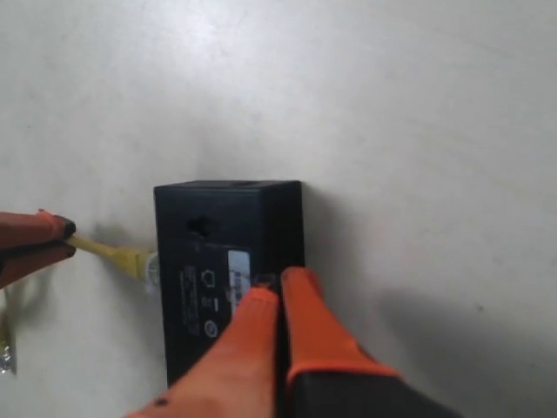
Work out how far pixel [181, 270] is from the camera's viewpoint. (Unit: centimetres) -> 13 cm
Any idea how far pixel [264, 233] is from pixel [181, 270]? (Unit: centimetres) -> 4 cm
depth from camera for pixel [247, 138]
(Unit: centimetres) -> 16 cm
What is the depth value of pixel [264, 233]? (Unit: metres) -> 0.12 m
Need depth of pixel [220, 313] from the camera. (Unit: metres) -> 0.13 m
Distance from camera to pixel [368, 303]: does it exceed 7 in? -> no
